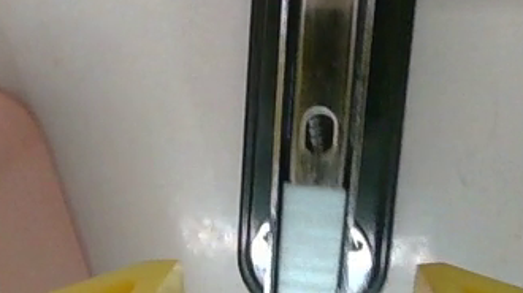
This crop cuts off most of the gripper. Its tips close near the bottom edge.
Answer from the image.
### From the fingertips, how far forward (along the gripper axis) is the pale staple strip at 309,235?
1 in

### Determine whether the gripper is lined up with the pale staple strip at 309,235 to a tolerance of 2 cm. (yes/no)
Yes

